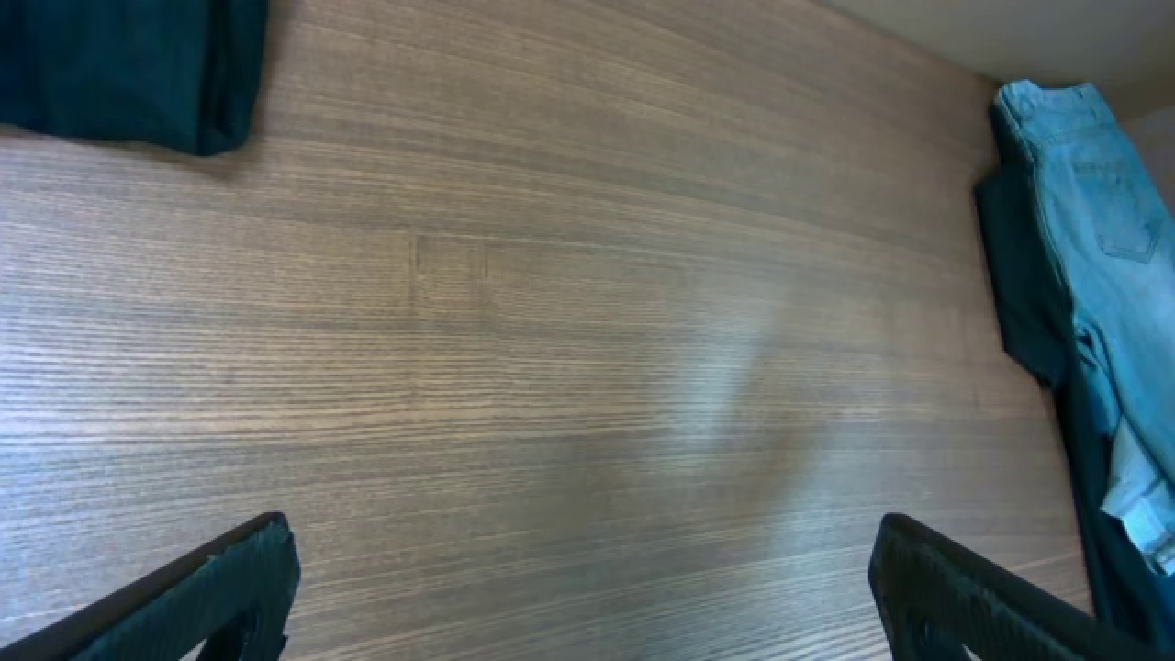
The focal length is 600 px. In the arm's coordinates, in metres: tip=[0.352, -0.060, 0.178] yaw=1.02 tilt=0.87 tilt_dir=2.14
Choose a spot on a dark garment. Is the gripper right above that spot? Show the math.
Dark garment: at (123, 70)
Where the gripper would land: (378, 525)
Offset right in the image ≈ -0.117 m
Offset up in the image ≈ 0.159 m
Image right, in the arm's axes = (cos(yaw), sin(yaw)) = (cos(1.02), sin(1.02)) = (0.523, 0.852)
Image up, in the arm's axes = (-sin(yaw), cos(yaw)) = (-0.852, 0.523)
Move = offset right × image right + offset up × image up = -0.117 × (0.523, 0.852) + 0.159 × (-0.852, 0.523) = (-0.197, -0.017) m
New position = tip + move = (0.352, -0.060) + (-0.197, -0.017) = (0.155, -0.077) m
Length of the move = √((-0.197)² + (-0.017)²) = 0.198 m
Lined up (within 0.02 m)? 0.198 ≥ 0.02, so no
